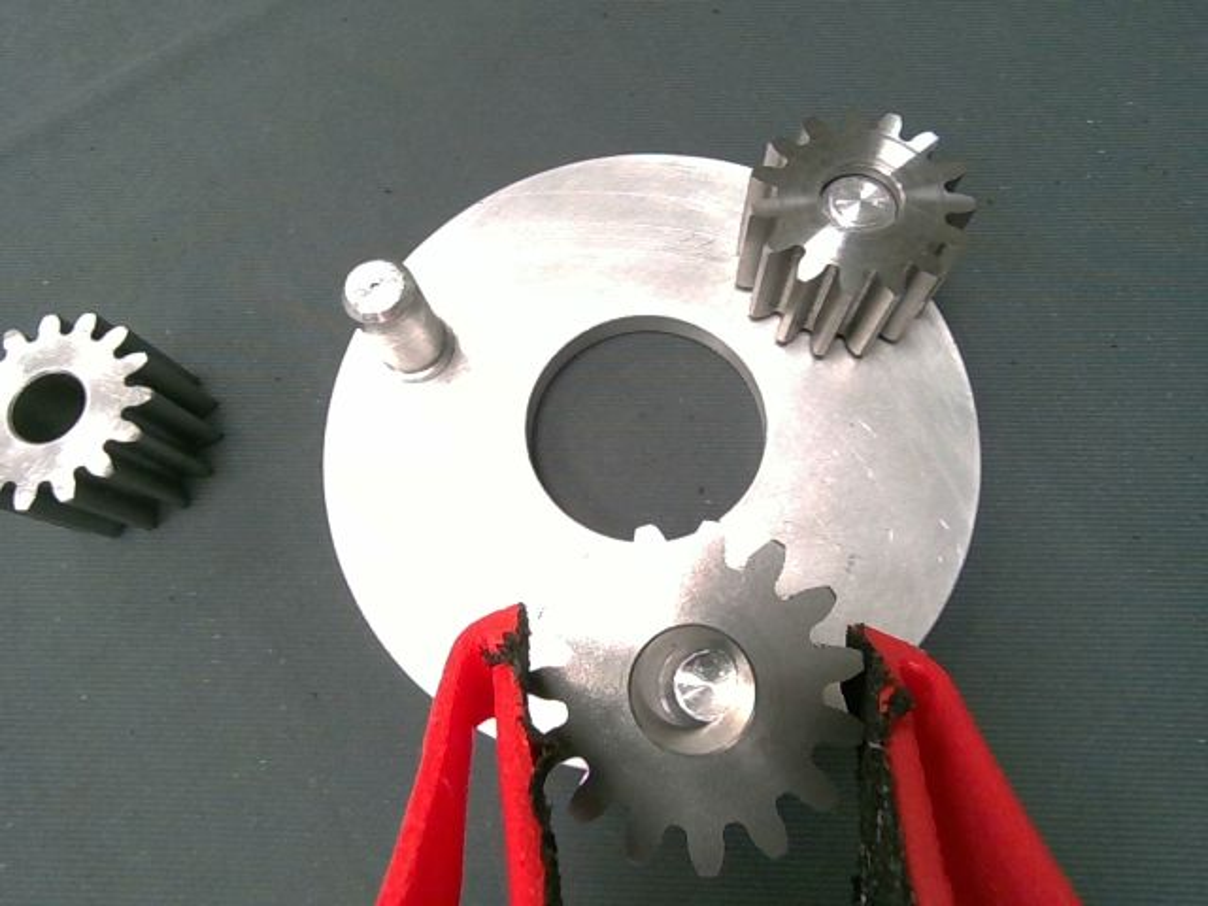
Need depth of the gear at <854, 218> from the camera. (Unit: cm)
13.3 centimeters
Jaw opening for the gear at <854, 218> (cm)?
3.9 centimeters
